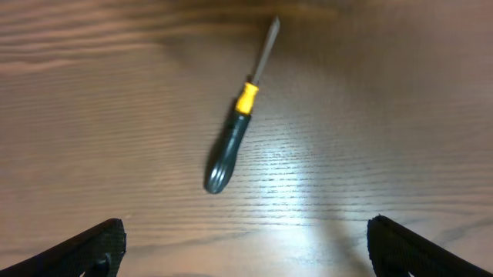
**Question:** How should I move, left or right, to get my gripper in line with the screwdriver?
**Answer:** left

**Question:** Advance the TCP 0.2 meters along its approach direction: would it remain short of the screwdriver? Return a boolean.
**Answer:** false

